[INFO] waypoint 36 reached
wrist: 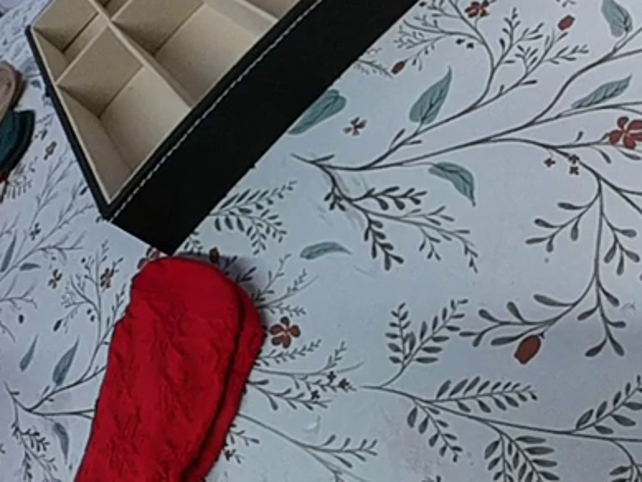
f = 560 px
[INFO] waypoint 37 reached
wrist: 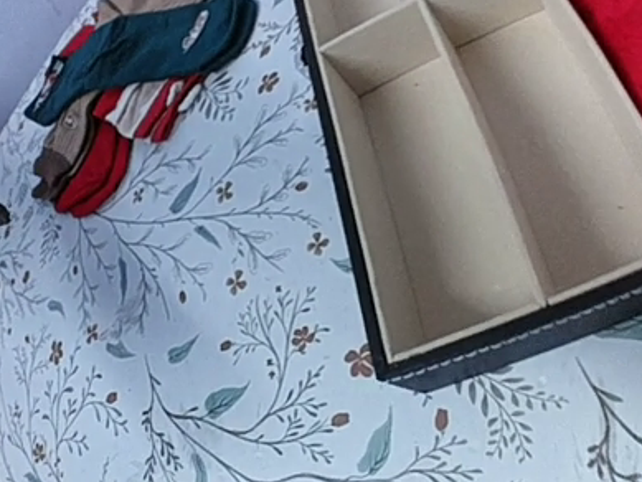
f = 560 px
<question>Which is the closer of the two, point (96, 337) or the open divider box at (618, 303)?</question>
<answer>The open divider box at (618, 303)</answer>
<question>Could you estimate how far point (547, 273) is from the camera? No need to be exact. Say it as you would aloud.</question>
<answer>Twenty-one centimetres</answer>
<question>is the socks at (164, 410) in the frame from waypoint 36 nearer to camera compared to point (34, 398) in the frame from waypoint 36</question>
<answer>Yes</answer>
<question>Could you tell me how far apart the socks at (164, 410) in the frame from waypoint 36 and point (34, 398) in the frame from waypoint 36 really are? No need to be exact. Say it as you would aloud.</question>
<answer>Thirteen centimetres</answer>
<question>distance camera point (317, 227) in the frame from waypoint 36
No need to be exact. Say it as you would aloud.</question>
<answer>Twenty-five centimetres</answer>
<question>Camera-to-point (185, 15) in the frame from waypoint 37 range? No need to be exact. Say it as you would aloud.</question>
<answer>Forty-three centimetres</answer>
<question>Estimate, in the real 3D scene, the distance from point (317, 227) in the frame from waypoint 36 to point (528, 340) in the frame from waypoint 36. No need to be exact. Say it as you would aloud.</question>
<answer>Eleven centimetres</answer>
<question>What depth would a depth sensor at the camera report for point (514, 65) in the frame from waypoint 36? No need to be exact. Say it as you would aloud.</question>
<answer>Twenty-three centimetres</answer>
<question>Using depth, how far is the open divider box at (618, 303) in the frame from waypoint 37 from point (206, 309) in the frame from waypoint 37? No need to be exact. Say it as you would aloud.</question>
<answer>Twenty-two centimetres</answer>
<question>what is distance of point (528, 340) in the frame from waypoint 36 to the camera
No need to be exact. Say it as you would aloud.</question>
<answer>Eighteen centimetres</answer>
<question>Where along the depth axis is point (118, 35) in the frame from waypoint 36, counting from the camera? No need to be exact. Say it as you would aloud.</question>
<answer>Thirty-four centimetres</answer>
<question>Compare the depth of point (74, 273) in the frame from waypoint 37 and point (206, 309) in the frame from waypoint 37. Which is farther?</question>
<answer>Point (74, 273) in the frame from waypoint 37</answer>
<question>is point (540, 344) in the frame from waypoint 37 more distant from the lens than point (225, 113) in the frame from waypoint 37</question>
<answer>No</answer>
